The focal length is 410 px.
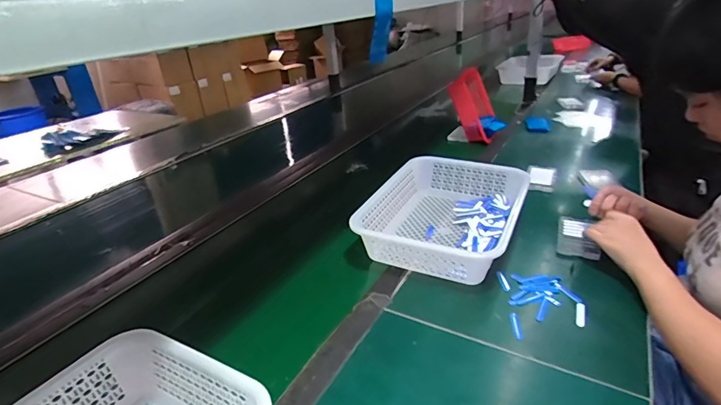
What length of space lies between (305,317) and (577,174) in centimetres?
76.6

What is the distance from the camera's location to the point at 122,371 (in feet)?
1.69

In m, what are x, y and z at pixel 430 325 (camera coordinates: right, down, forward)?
(0.102, 0.181, 0.604)

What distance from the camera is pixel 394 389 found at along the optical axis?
505mm

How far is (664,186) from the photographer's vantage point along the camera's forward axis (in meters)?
1.21

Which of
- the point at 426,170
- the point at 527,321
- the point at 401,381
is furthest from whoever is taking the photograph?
the point at 426,170

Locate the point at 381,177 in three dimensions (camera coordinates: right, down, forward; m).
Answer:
(0.110, -0.129, 2.117)

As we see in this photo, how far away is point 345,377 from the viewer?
20.48 inches

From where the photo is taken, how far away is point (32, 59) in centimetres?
24.7

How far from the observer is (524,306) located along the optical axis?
62.2 cm

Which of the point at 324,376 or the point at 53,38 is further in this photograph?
the point at 324,376

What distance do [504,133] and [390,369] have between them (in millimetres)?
957

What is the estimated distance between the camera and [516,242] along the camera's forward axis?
0.81m

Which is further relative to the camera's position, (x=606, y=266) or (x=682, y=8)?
(x=606, y=266)

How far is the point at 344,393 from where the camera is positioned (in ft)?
1.64

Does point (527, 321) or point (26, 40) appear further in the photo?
point (527, 321)

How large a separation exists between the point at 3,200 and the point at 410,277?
1.19 metres

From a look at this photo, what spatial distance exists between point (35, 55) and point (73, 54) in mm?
19

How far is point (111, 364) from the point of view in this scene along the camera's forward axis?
1.663 ft

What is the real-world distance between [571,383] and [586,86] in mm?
1956

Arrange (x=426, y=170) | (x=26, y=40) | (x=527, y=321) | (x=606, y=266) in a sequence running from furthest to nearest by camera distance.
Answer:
(x=426, y=170) → (x=606, y=266) → (x=527, y=321) → (x=26, y=40)

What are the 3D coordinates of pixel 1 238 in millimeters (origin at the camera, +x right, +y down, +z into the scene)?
(-853, 85, 978)

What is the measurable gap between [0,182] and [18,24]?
153.1 cm
